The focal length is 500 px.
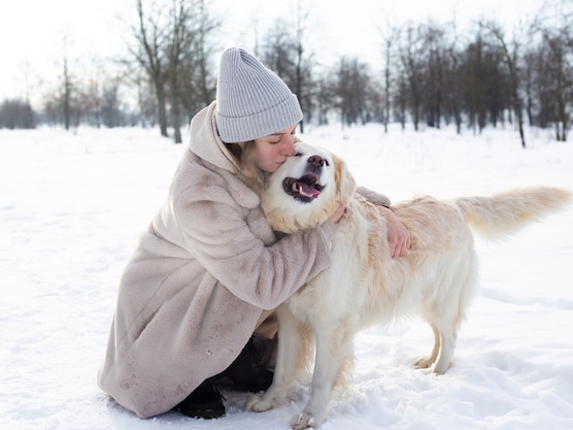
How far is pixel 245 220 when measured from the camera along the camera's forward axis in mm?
2174

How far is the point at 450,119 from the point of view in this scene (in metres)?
50.7

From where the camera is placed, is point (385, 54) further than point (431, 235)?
Yes

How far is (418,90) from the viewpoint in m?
37.9

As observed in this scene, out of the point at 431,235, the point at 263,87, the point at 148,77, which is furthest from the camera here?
the point at 148,77

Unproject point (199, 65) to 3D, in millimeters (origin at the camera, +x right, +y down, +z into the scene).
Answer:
(-4471, -7669, 25365)

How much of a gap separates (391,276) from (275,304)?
2.52 feet

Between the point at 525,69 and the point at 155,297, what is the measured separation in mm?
41817

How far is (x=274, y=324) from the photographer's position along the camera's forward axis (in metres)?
2.70

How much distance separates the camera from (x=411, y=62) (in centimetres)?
3630

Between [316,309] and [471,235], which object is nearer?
[316,309]

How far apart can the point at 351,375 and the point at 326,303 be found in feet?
1.42

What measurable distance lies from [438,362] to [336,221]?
3.85 ft

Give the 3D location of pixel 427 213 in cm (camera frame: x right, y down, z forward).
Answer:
(80, -1, 283)

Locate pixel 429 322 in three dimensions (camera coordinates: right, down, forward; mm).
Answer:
(883, 664, 3097)

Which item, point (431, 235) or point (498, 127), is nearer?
point (431, 235)

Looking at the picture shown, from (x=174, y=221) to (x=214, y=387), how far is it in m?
0.89

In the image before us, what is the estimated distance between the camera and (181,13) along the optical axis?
2262 cm

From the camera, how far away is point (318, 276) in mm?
2250

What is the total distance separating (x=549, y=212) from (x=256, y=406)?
6.92ft

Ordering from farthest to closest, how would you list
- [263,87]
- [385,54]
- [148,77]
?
[385,54] > [148,77] > [263,87]

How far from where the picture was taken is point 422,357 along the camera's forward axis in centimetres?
309

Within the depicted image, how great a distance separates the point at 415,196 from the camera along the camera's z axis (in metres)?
2.98
